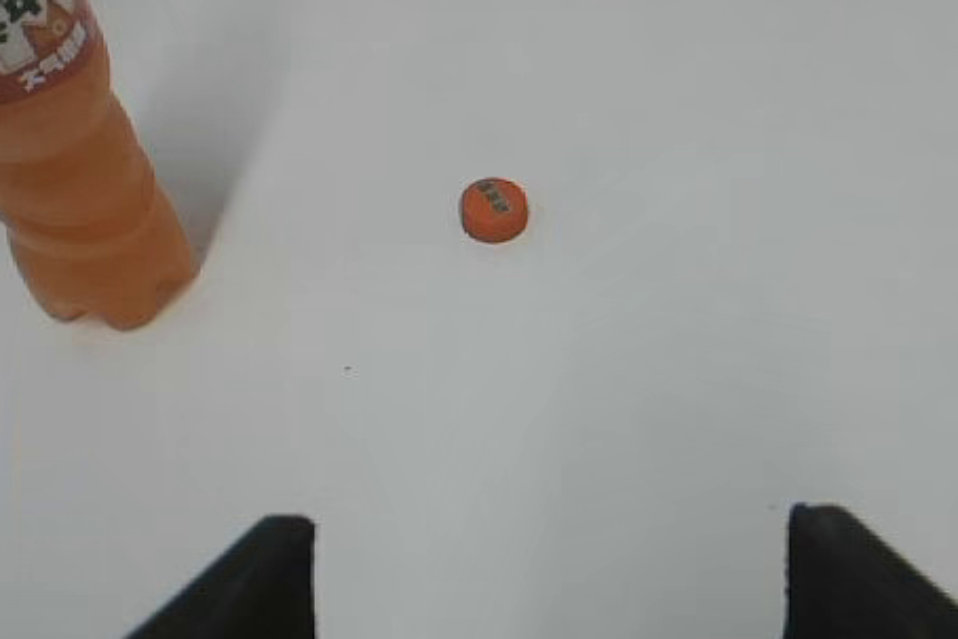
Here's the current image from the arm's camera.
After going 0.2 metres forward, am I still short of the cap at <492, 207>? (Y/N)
Y

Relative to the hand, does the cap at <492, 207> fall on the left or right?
left

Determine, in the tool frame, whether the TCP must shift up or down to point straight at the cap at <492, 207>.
down

